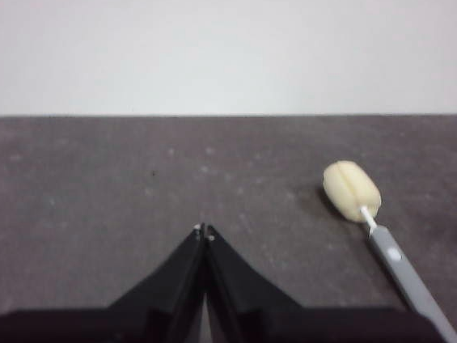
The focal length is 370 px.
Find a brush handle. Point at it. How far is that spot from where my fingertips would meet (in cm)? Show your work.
Where the fingertips would meet: at (204, 238), depth ≈ 13.3 cm
Brush handle: at (412, 288), depth ≈ 31.6 cm
Forward = object depth − fingertip depth = 31.6 − 13.3 = 18.3 cm
Right of the fingertips ≈ 17.9 cm
Down from the fingertips ≈ 8.0 cm
Straight-line distance = √(forward² + right² + down²) = √(18.3² + 17.9² + 8.0²) = 26.8 cm
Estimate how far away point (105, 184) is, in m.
0.49
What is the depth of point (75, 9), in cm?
66.5
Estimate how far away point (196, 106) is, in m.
0.76
